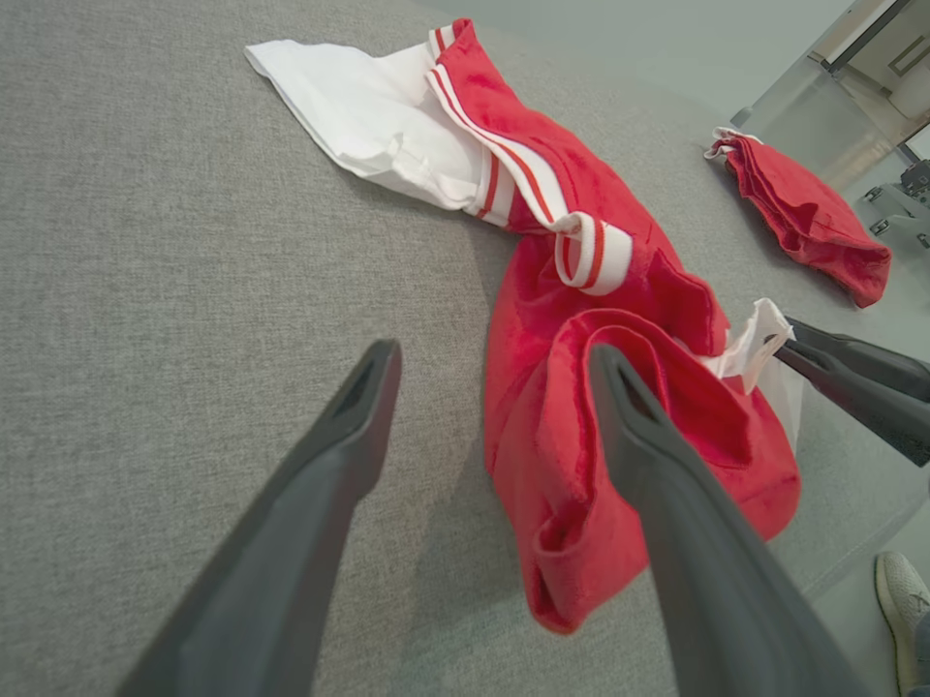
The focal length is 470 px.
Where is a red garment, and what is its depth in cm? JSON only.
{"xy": [826, 243], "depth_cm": 35.9}
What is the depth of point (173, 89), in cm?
19.1
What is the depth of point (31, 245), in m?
0.139
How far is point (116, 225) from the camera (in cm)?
15.4
